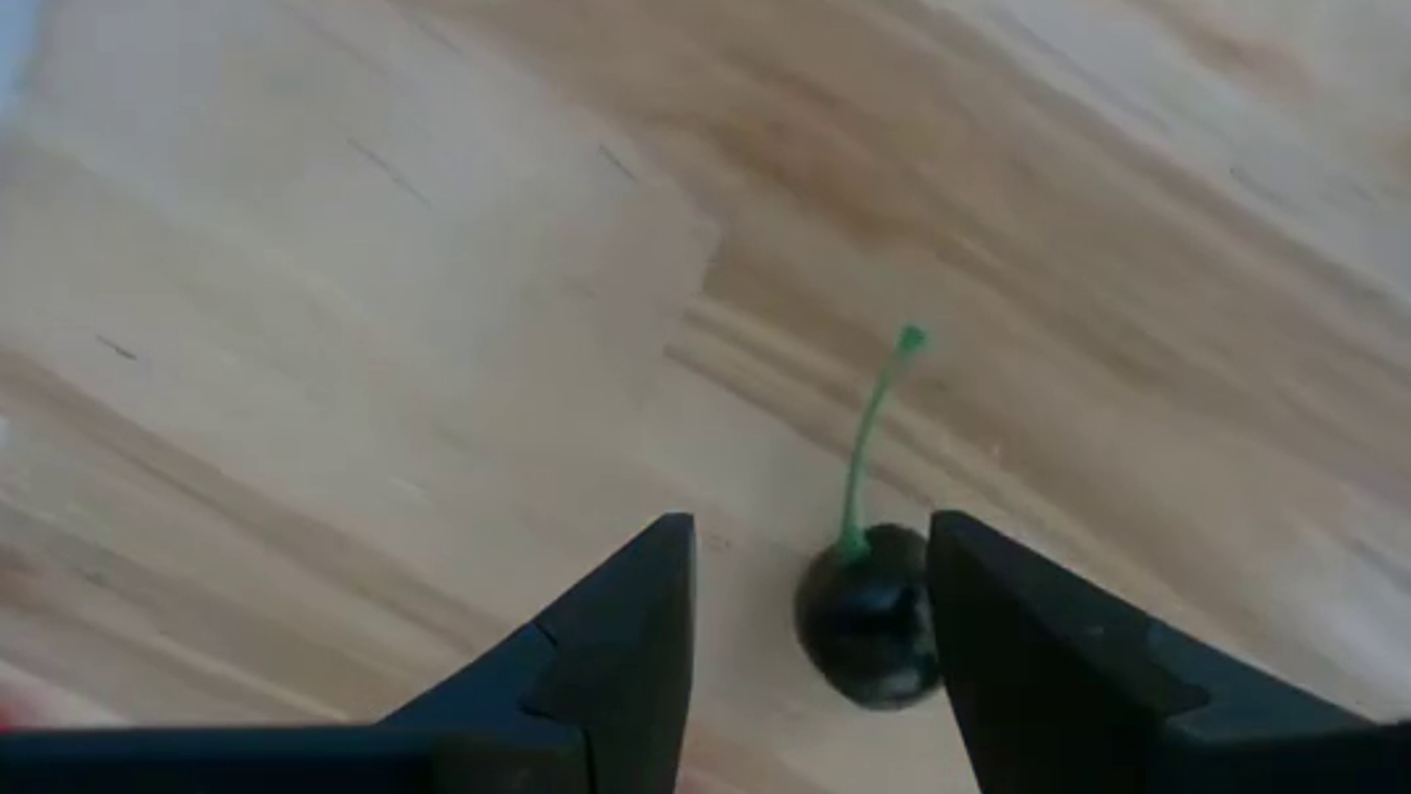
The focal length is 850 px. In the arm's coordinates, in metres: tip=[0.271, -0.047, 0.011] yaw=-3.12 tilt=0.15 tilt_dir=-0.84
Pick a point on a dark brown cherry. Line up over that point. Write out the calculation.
Dark brown cherry: pixel (871, 624)
Going straight down, the gripper lands at: (824, 483)
Gap right in the image ≈ 0.008 m
Gap up in the image ≈ -0.017 m
Image right, in the arm's axes = (cos(yaw), sin(yaw)) = (cos(-3.12), sin(-3.12)) = (-1.000, -0.022)
Image up, in the arm's axes = (-sin(yaw), cos(yaw)) = (0.022, -1.000)
Move = gap right * image right + gap up * image up = 0.008 * (-1.000, -0.022) + (-0.017) * (0.022, -1.000) = (-0.008, 0.017) m
Goal = tip + move = (0.271, -0.047) + (-0.008, 0.017) = (0.263, -0.030) m
Distance to move = sqrt((-0.008)^2 + 0.017^2) = 0.019 m
Already lined up (within 0.02 m)? 0.019 < 0.02, so yes
